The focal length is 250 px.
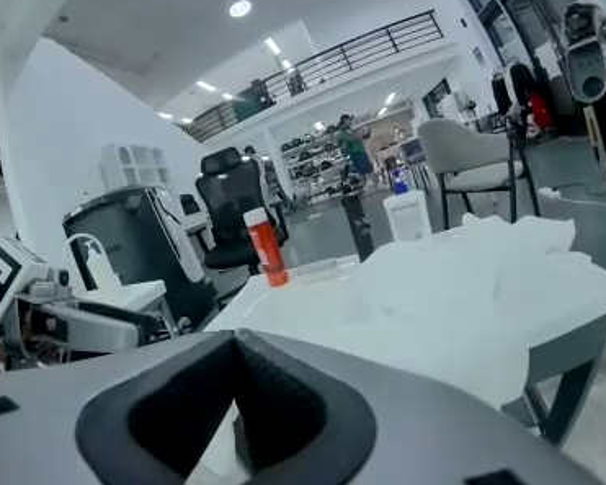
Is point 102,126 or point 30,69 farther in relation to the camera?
point 102,126

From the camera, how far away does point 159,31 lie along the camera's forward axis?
156.31 inches

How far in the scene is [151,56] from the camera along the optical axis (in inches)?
183.42

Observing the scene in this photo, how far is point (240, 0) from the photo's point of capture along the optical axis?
12.523 ft

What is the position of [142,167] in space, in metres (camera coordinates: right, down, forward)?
(-2.014, -0.943, 2.590)

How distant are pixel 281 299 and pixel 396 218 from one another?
1.067 ft

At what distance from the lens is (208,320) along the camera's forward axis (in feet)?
5.29

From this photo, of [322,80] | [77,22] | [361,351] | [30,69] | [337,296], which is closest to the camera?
[361,351]

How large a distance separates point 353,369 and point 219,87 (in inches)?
303.51

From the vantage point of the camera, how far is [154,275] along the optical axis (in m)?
1.32

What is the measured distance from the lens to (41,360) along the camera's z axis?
14.6 cm

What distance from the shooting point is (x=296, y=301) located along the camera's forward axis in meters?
0.57

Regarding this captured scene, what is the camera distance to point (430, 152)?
1.23 m

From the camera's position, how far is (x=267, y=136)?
19.838 ft

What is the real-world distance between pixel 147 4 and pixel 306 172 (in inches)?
220.03

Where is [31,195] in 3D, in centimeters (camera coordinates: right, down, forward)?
(-162.4, -24.1, 90.5)

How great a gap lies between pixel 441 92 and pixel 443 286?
7701 millimetres

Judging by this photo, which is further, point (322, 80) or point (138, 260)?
point (322, 80)

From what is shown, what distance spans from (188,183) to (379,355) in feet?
13.57

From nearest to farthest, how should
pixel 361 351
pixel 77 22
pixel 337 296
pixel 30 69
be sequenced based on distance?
pixel 361 351 < pixel 337 296 < pixel 30 69 < pixel 77 22

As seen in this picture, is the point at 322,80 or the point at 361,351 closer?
the point at 361,351

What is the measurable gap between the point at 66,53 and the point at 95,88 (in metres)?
0.68

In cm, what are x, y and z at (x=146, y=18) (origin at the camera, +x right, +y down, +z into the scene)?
(-325.2, -507.5, 341.4)
